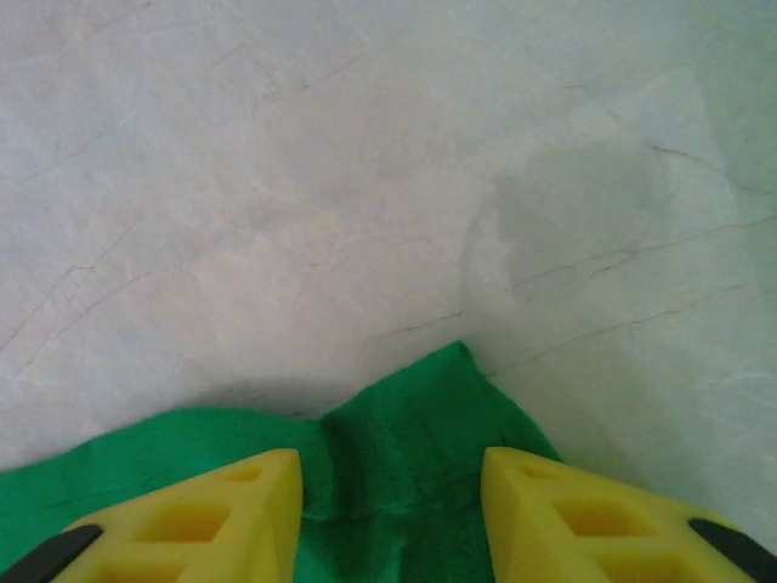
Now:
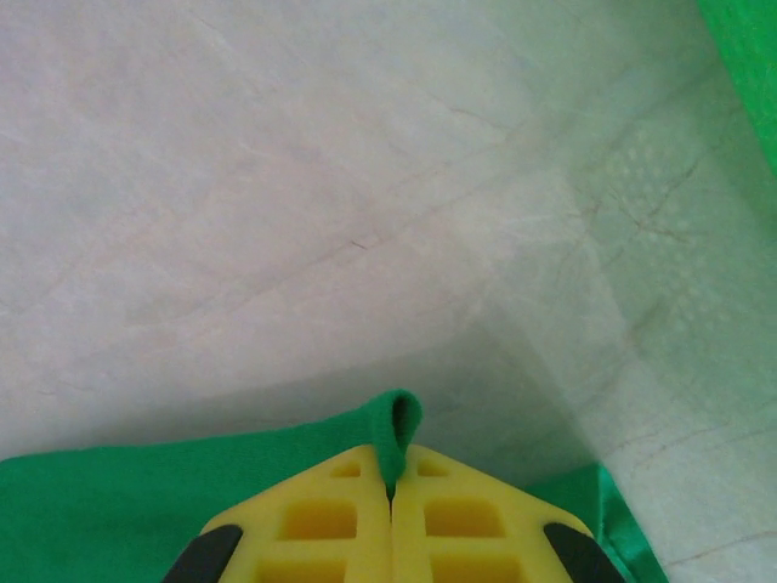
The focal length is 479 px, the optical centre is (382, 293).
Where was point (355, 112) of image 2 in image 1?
[458, 138]
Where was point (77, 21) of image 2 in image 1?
out of view
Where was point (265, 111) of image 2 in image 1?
[293, 122]
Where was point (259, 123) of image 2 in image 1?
[282, 143]
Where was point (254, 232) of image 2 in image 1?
[275, 326]
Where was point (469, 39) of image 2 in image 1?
[718, 0]
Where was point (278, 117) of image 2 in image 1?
[316, 135]
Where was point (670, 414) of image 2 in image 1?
out of view
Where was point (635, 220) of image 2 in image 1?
out of view
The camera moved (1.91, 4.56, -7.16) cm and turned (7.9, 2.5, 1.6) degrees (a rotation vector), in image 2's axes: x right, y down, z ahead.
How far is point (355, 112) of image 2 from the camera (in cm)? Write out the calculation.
In image 1: (458, 138)
Lens distortion: small
Corrected for the turn = (458, 138) rotated by (-7.9, -2.5, -1.6) degrees = (431, 207)
Shift in y = 207 - 112 = 95 px
Pixels from centre = 207 - 293 = -86 px
Depth = (focal length · move down - pixels from centre · move ahead) / shift = (479 · 4.56 - (-86) · (-7.16)) / 95 = (2184.24 - 615.76) / 95 = 1568.48 / 95 = 16.5 cm
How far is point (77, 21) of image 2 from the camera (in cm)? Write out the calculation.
In image 1: out of view, so can't triangulate
Depth by eye ≈ 20.0 cm
